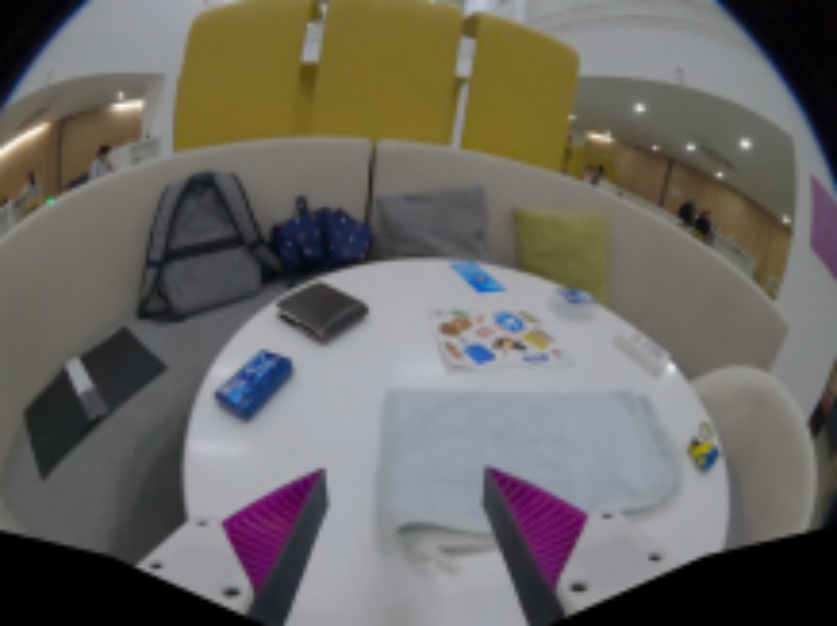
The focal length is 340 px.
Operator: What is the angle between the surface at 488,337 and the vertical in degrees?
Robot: 90
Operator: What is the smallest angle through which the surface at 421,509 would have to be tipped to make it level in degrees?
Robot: 19
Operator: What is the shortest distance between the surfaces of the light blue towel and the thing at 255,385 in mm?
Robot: 115
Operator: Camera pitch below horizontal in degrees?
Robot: 31
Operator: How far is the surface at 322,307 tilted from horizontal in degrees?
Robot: 5
